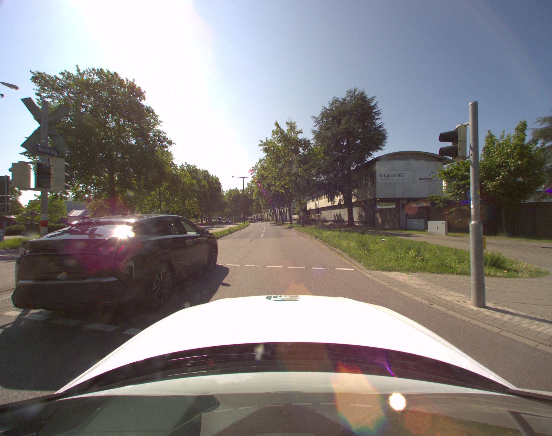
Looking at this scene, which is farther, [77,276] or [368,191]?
[368,191]

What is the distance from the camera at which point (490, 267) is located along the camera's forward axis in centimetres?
547

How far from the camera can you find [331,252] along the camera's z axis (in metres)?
8.44

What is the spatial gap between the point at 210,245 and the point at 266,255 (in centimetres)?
270

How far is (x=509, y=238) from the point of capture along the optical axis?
12.4 metres

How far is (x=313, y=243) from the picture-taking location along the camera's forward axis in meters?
11.6

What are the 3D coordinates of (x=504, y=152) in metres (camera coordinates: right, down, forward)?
(14.77, -4.15, 13.57)

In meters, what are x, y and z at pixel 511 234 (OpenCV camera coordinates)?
(15.75, 1.22, 14.05)

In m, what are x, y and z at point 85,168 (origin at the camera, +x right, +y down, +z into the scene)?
(-17.75, -4.34, 18.87)

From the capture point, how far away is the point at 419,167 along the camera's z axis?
26.4m

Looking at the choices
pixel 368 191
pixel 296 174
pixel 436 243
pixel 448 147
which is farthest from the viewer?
pixel 368 191

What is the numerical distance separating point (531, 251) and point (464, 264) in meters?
6.02

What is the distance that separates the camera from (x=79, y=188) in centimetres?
2631

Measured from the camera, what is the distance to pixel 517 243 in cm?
1052

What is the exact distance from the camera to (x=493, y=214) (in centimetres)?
1478

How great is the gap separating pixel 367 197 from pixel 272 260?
2528 cm

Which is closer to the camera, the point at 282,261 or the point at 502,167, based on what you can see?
the point at 282,261

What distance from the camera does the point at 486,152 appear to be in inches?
591

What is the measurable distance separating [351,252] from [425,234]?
11.5 m

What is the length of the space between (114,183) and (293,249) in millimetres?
27063

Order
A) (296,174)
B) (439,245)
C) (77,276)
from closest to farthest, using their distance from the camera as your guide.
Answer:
(77,276) < (439,245) < (296,174)

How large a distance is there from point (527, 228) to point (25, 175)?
25.6m

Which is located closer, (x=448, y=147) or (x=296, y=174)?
(x=448, y=147)
